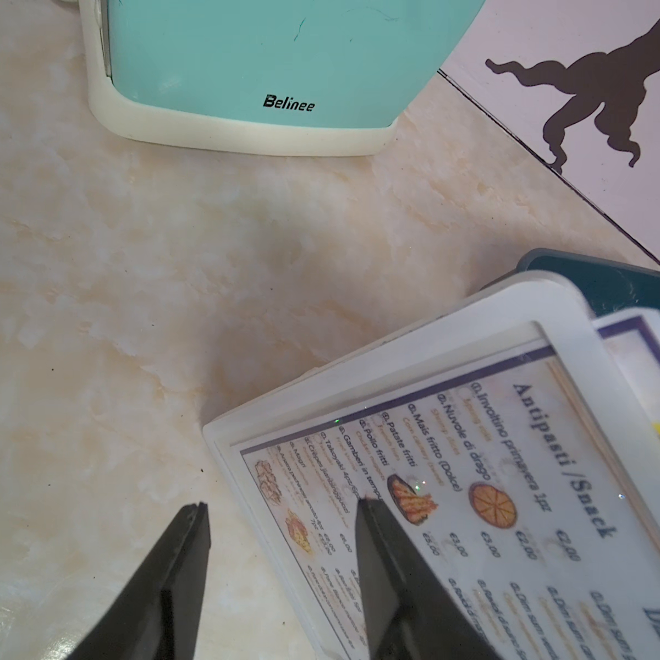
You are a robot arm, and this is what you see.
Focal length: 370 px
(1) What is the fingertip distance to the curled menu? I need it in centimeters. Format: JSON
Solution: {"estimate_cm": 9.6}
